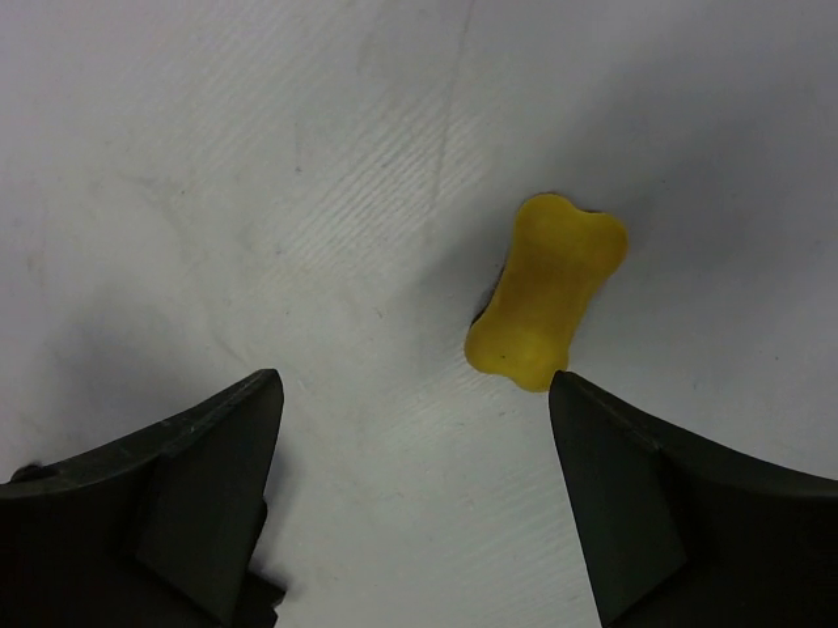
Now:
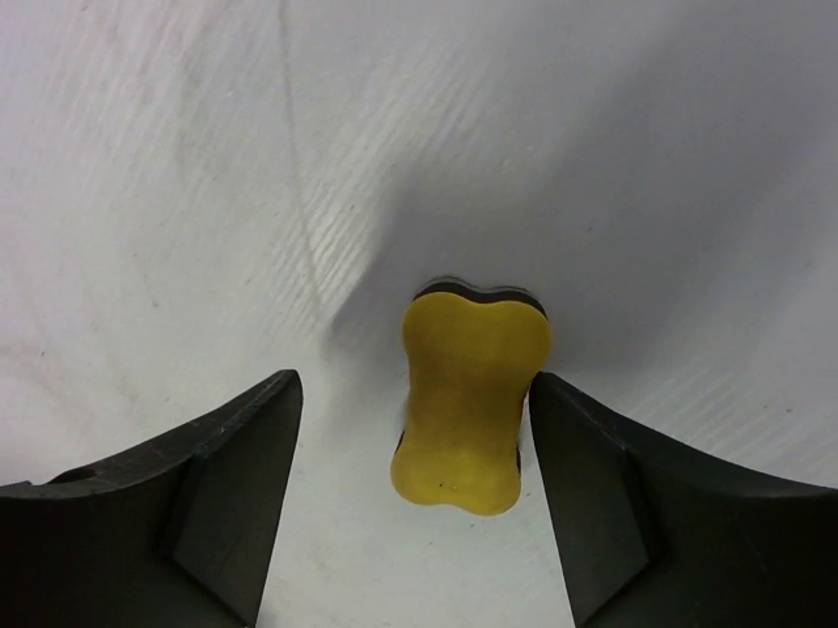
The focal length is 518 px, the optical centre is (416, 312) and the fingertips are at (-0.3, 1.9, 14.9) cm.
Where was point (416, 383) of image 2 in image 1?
[511, 265]
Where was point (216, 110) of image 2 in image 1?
[405, 22]
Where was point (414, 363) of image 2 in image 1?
[515, 247]
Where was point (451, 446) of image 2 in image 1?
[521, 326]
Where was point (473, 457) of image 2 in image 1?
[536, 338]
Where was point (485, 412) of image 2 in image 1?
[558, 301]
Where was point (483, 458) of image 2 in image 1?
[544, 341]
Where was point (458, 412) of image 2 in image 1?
[537, 297]
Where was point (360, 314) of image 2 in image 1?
[468, 211]
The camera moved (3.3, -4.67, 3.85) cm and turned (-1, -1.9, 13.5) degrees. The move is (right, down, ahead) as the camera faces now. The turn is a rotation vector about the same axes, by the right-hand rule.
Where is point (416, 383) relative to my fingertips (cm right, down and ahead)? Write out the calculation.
Match in image 1: (511, 265)
Lens distortion: small
Corrected for the turn = (511, 265) rotated by (1, 1.9, -13.5) degrees = (514, 233)
Parallax in y = 233 - 383 = -150 px
Pixels from centre = 233 - 312 = -79 px
Depth = (focal length * move down - pixels from centre * move ahead) / parallax = (518 * (-4.67) - (-79) * 3.85) / (-150) = (-2419.06 - (-304.15)) / (-150) = -2114.91 / (-150) = 14.1 cm
Right of the camera = (x - centre x) * depth / focal length = (416 - 416) * 14.1 / 518 = 0.0 cm
Down from the camera = (y - centre y) * depth / focal length = (383 - 312) * 14.1 / 518 = 1.9 cm
Offset = (right, down, depth) - fingertips = (0.0, 1.9, 14.1) - (-0.3, 1.9, 14.9) = (0.3, 0.0, -0.8) cm
Between the fingers? yes
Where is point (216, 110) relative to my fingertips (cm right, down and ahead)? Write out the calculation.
Match in image 1: (405, 22)
Lens distortion: small
Corrected for the turn = (405, 22) rotated by (1, 1.9, -13.5) degrees = (353, 19)
Parallax in x = 353 - 216 = 137 px
Pixels from centre = 353 - 416 = -63 px
Depth = (focal length * move right - pixels from centre * move ahead) / parallax = (518 * 3.3 - (-63) * 3.85) / 137 = (1709.4 - (-242.55)) / 137 = 1951.95 / 137 = 14.2 cm
Right of the camera = (x - centre x) * depth / focal length = (216 - 416) * 14.2 / 518 = -5.5 cm
Down from the camera = (y - centre y) * depth / focal length = (110 - 312) * 14.2 / 518 = -5.5 cm
Offset = (right, down, depth) - fingertips = (-5.5, -5.5, 14.2) - (-0.3, 1.9, 14.9) = (-5.2, -7.4, -0.7) cm
Between the fingers? no
